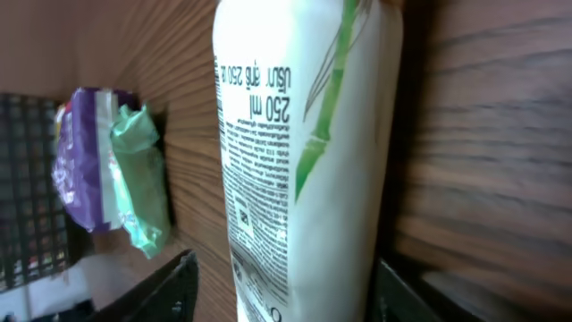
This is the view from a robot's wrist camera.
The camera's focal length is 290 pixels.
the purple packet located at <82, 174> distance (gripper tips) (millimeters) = 237
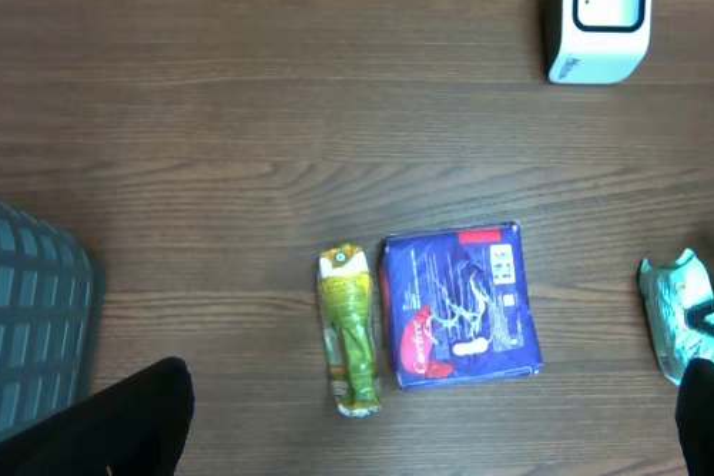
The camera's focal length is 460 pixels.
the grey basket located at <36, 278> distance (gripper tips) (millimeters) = 343
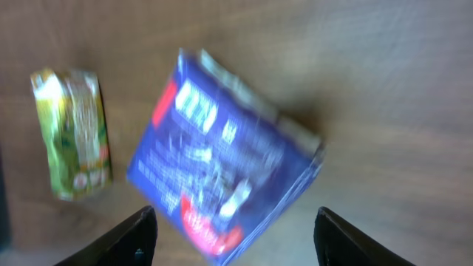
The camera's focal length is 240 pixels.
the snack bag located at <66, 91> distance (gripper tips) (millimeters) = 239
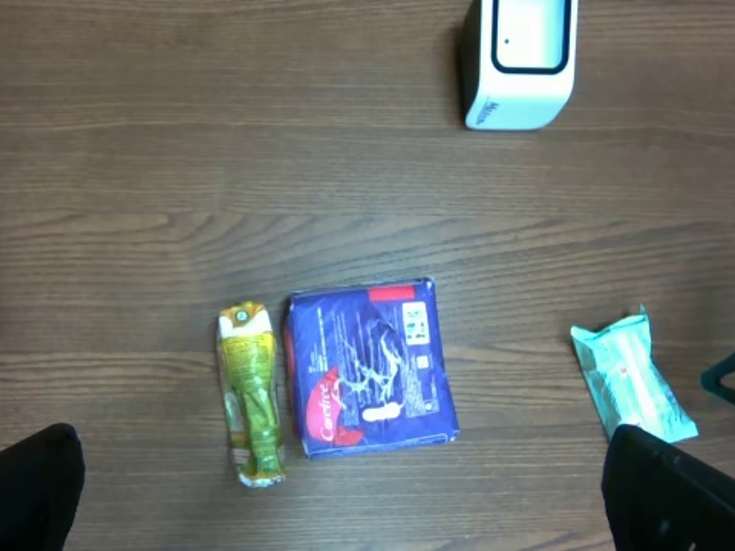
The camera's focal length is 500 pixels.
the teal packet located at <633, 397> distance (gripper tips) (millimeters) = 420
